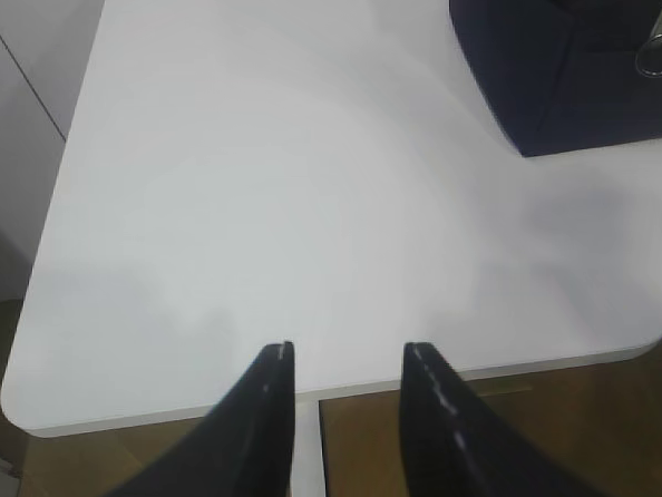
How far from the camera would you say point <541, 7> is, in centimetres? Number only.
35.2
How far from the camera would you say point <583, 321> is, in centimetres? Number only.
34.8
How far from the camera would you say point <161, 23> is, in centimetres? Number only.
56.6
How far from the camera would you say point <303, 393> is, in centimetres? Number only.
33.0
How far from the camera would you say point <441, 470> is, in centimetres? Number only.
8.3
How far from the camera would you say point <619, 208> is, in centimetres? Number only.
39.6
